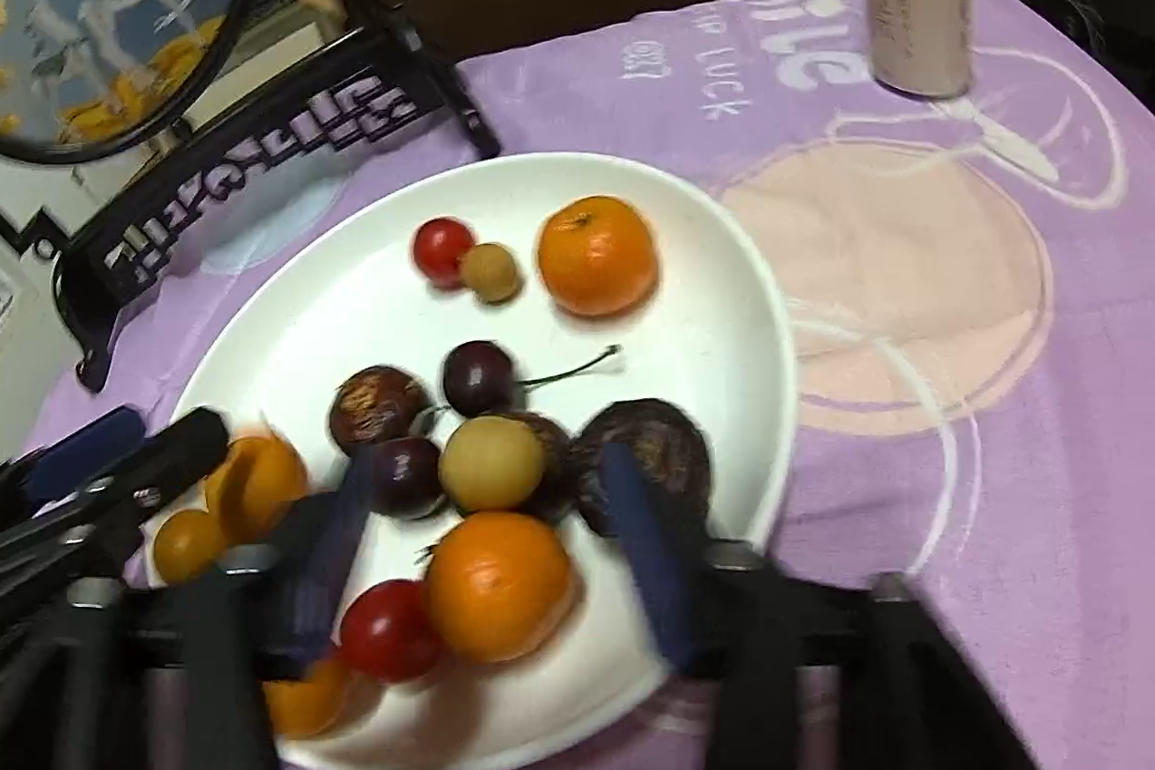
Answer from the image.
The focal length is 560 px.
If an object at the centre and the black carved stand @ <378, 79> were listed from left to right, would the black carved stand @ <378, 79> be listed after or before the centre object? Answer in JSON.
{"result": "before"}
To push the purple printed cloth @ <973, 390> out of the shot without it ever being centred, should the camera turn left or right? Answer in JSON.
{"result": "left"}
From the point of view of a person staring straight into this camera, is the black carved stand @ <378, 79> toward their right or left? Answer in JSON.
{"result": "right"}
